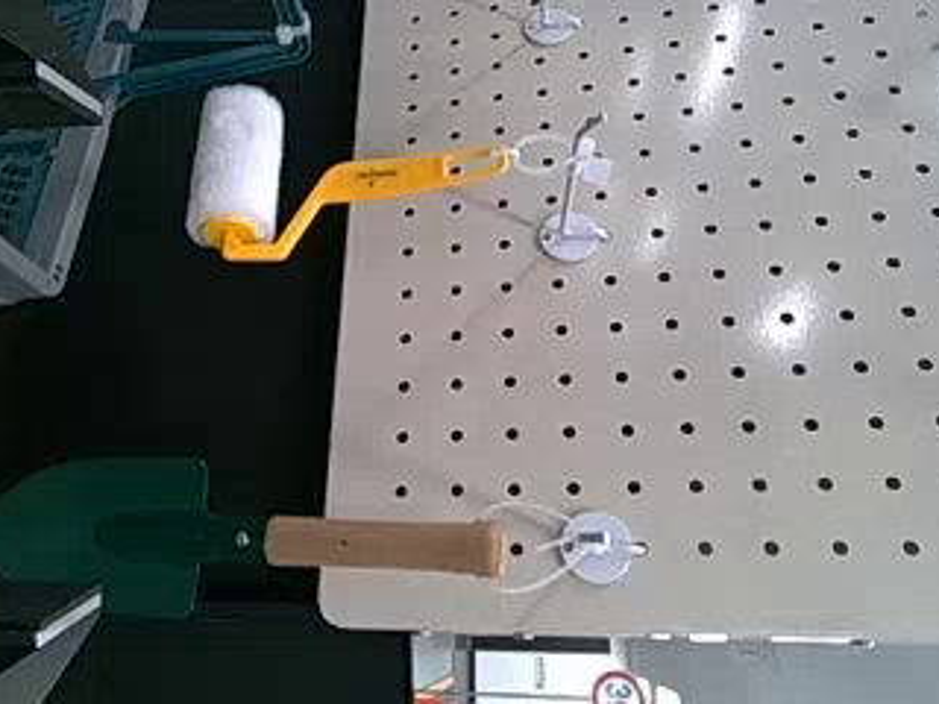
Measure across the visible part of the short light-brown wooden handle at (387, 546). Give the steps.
Physical size ≈ 8.9 cm
Endpoints: (265, 543), (506, 550)
Apparent size = √((506 − 265)² + (550 − 543)²) = 241 px
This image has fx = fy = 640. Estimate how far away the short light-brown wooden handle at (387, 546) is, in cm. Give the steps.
Depth = focal length × physical size ÷ apparent size = 640 × 8.9 ÷ 241 = 23.6 cm
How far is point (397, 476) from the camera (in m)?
0.331
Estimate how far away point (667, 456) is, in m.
0.312
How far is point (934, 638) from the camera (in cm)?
26.5
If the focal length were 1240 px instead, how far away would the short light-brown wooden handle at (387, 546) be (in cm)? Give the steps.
Depth = focal length × physical size ÷ apparent size = 1240 × 8.9 ÷ 241 = 45.8 cm
